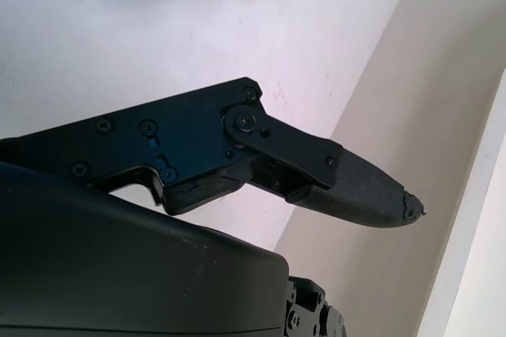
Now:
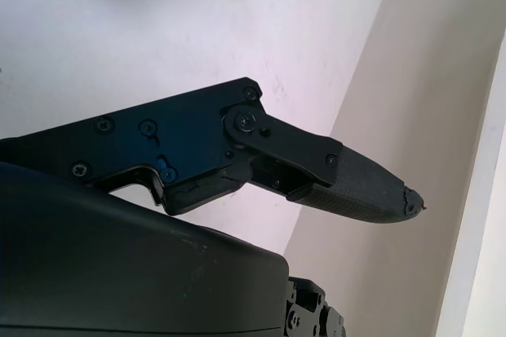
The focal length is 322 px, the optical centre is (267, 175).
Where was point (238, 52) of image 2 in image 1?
[243, 54]
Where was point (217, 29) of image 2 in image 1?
[223, 30]
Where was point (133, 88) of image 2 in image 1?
[132, 81]
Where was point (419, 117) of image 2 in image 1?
[416, 137]
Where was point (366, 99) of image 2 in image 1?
[365, 113]
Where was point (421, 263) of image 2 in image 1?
[404, 282]
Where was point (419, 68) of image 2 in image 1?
[421, 88]
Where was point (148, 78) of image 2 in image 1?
[149, 72]
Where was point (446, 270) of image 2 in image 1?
[428, 291]
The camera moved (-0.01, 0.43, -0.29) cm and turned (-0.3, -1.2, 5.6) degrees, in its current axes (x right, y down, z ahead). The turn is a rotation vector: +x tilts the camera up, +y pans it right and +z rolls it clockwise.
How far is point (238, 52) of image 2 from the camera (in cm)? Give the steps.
Same point in image 1: (243, 54)
Lens distortion: small
Corrected for the turn = (243, 54) rotated by (0.3, 1.2, -5.6) degrees = (238, 55)
Parallax in y = 55 - 52 = 3 px, too small to triangulate
Depth by eye: about 29.7 cm
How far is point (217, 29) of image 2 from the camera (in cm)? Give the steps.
Same point in image 1: (223, 30)
Lens distortion: small
Corrected for the turn = (223, 30) rotated by (0.3, 1.2, -5.6) degrees = (216, 33)
Parallax in y = 33 - 29 = 4 px, too small to triangulate
Depth by eye: about 27.2 cm
